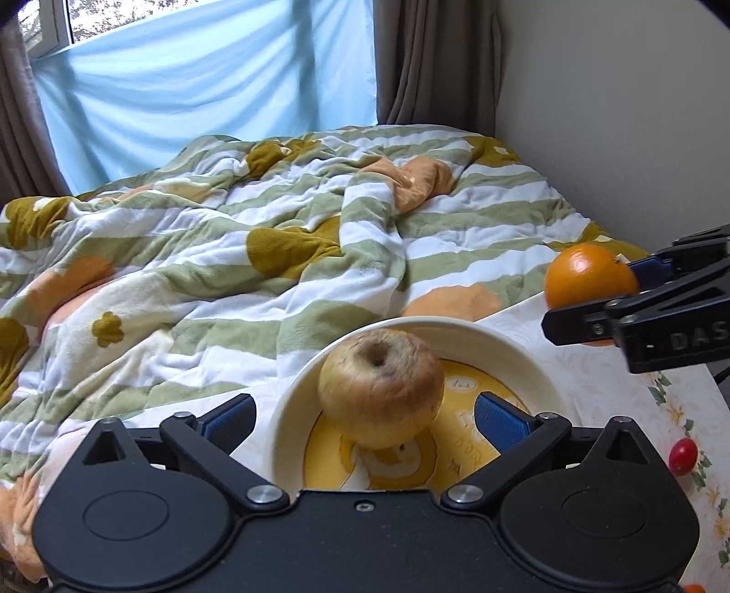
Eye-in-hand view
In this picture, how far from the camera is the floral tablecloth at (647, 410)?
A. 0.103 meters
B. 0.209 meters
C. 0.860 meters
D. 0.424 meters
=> B.
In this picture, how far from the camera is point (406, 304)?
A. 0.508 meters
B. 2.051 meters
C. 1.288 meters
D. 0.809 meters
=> A.
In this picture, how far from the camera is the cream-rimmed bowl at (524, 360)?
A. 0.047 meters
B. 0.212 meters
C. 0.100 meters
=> B.
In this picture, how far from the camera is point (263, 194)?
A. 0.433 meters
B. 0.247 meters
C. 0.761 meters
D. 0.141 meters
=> C.
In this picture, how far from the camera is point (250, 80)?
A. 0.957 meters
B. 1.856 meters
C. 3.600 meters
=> A.
